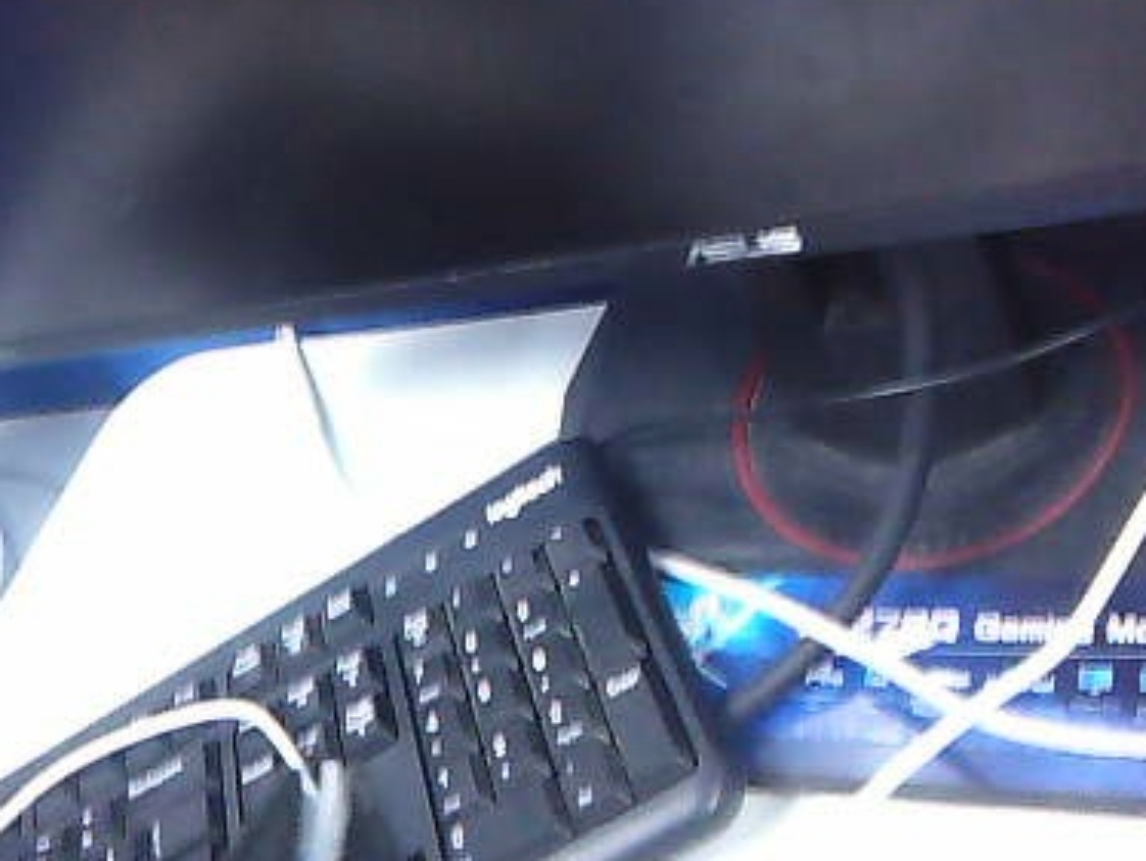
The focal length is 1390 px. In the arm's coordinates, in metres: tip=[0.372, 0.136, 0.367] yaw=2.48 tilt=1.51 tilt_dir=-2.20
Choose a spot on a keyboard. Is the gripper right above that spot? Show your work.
Keyboard: at (375, 715)
Spot straight below the gripper: below the picture
Error right in the picture ≈ -0.151 m
Error up in the picture ≈ 0.207 m
Picture right, in the arm's axes = (cos(yaw), sin(yaw)) = (cos(2.48), sin(2.48)) = (-0.789, 0.614)
Picture up, in the arm's axes = (-sin(yaw), cos(yaw)) = (-0.614, -0.789)
Move = error right × picture right + error up × picture up = -0.151 × (-0.789, 0.614) + 0.207 × (-0.614, -0.789) = (-0.008, -0.256) m
Target = tip + move = (0.372, 0.136) + (-0.008, -0.256) = (0.364, -0.120) m
Distance to move = √((-0.008)² + (-0.256)²) = 0.256 m
Lined up (within 0.02 m)? 0.256 ≥ 0.02, so no
